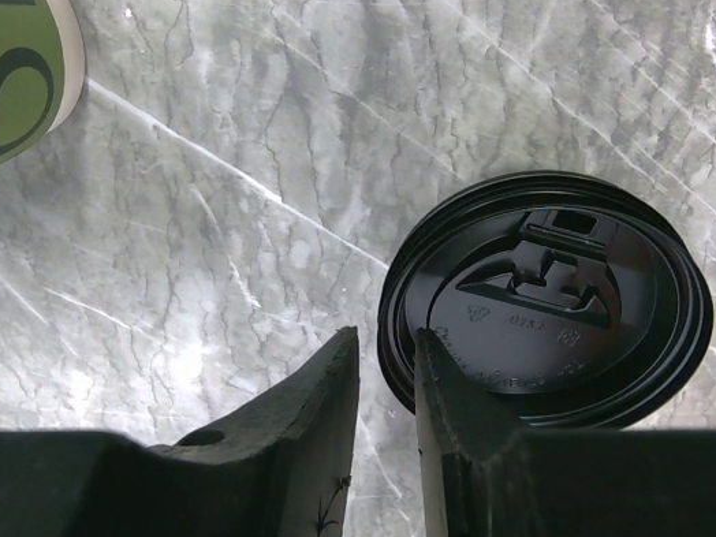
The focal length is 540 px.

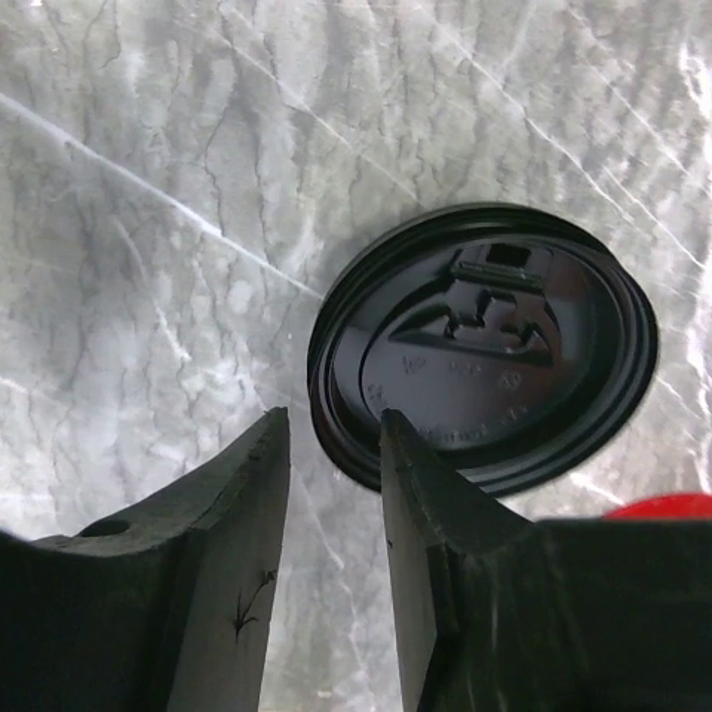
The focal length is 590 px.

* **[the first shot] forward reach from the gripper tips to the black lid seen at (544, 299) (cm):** 1.7
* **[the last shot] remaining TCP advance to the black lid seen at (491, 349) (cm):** 2.5
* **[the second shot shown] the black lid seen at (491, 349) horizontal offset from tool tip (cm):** 4.4 to the right
